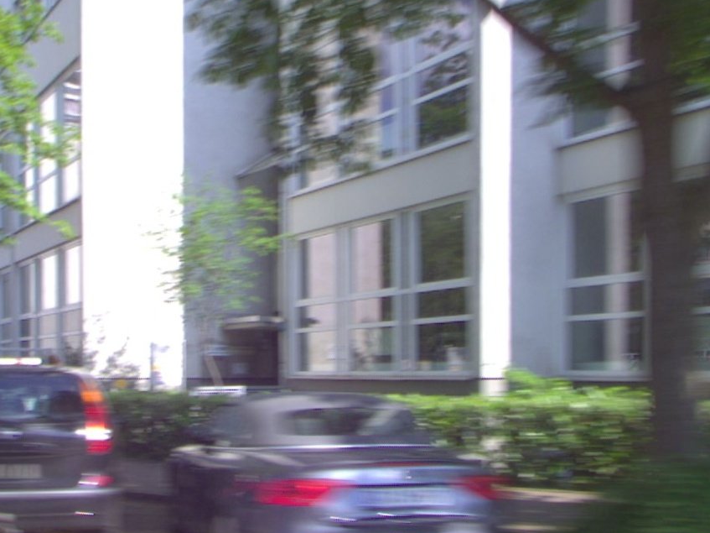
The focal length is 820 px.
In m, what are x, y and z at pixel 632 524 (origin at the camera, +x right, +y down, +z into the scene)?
(1.92, 1.74, 5.90)

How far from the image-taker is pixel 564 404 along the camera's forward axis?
1069 cm

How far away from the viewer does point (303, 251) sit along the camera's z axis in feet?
59.3

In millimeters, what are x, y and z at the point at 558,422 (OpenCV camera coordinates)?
(2521, 1891, 10610)

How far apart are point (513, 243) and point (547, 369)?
6.96 feet

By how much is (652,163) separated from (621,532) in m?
2.60

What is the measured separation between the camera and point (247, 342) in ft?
63.0

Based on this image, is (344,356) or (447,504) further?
(344,356)

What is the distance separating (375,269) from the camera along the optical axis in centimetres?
1925

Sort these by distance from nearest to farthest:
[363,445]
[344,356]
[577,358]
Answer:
[363,445], [577,358], [344,356]

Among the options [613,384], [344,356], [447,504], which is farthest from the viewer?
[344,356]

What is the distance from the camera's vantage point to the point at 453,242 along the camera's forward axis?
1938cm

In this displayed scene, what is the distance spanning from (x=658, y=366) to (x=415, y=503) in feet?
7.90

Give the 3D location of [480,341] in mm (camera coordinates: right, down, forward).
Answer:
(1955, 1157, 13388)

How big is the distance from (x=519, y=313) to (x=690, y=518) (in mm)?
8365

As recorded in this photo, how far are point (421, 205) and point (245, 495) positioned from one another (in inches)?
404

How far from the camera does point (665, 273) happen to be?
20.9ft

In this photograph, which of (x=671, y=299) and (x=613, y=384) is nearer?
(x=671, y=299)

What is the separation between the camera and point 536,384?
12.0 meters

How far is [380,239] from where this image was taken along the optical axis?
18.8 m

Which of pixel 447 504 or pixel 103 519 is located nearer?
pixel 447 504

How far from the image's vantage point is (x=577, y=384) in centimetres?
1393

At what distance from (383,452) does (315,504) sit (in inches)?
30.1
